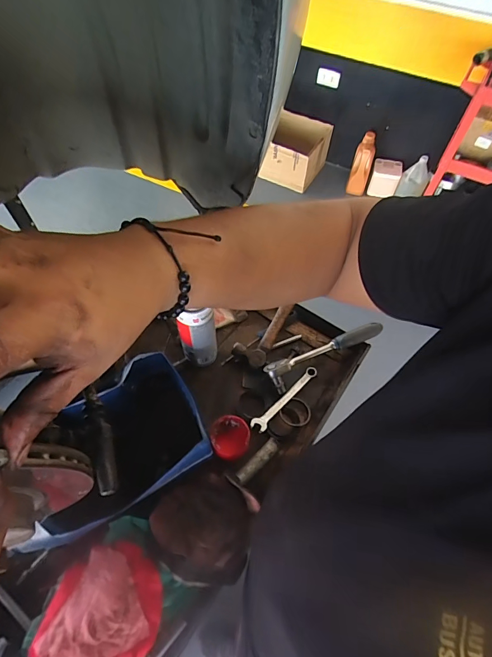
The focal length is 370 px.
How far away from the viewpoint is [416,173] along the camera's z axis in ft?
6.64

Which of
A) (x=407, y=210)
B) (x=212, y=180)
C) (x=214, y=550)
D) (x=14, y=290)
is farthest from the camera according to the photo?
(x=214, y=550)

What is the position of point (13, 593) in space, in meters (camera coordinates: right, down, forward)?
(-0.333, 0.380, 0.536)

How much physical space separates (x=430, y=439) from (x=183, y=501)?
44.7 cm

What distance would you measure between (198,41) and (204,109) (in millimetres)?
58

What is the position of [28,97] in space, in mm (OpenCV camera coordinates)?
(-251, -267, 432)

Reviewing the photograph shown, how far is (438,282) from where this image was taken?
0.953 ft

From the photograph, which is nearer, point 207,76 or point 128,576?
point 207,76

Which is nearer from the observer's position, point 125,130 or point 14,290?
point 14,290

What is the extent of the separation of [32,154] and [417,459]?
54.4cm

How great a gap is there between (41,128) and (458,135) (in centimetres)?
175.6

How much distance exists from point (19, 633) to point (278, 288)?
0.59m

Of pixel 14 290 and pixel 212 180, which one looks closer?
pixel 14 290

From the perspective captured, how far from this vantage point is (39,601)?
1.760 feet

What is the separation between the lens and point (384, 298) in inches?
12.73

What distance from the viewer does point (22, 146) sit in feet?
1.51

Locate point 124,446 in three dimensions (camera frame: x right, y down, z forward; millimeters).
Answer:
(-285, 277, 877)

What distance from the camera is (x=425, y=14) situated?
4.572 ft

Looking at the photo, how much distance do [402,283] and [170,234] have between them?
7.68 inches

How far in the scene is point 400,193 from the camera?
2081mm

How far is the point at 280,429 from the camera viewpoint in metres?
0.67

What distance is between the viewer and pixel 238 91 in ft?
0.98

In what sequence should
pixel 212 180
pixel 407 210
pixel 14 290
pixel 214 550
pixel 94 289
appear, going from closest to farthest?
1. pixel 14 290
2. pixel 94 289
3. pixel 407 210
4. pixel 212 180
5. pixel 214 550
